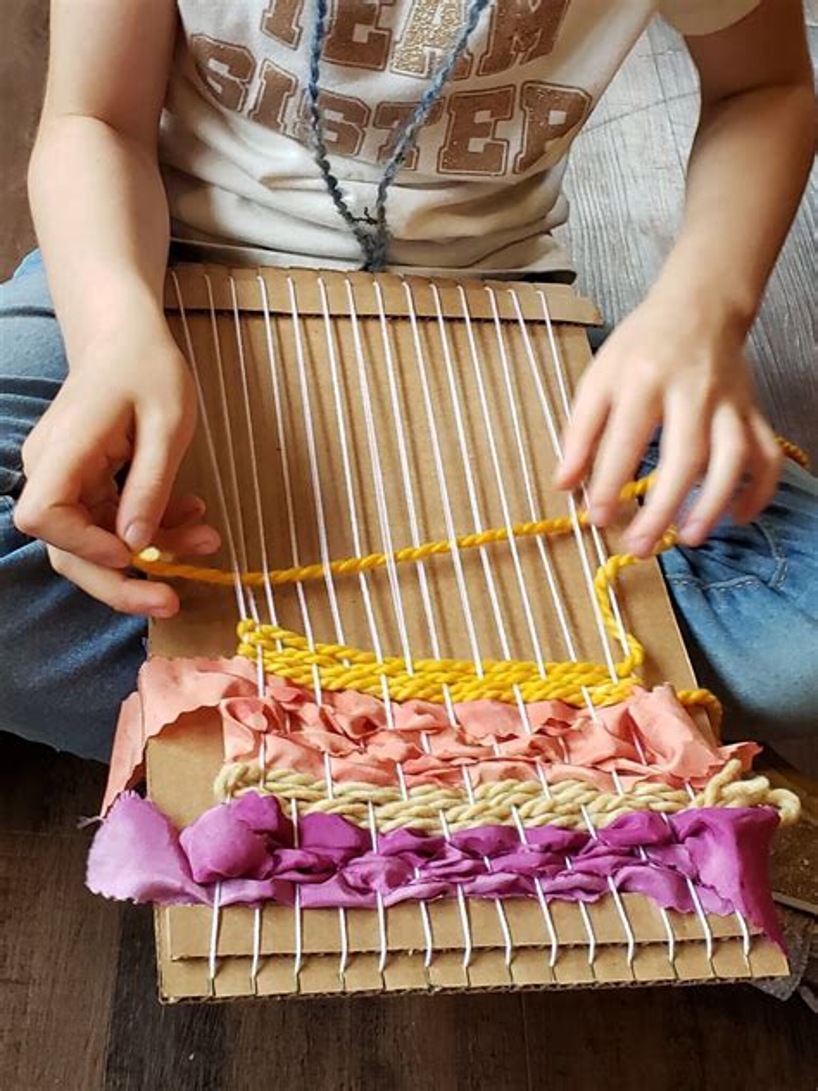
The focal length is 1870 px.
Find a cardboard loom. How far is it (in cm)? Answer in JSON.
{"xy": [204, 624], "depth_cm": 71.4}
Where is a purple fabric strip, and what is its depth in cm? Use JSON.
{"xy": [430, 860], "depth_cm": 65.5}
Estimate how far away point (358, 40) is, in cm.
80.4
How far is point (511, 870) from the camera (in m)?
0.656
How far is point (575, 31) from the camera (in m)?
0.829
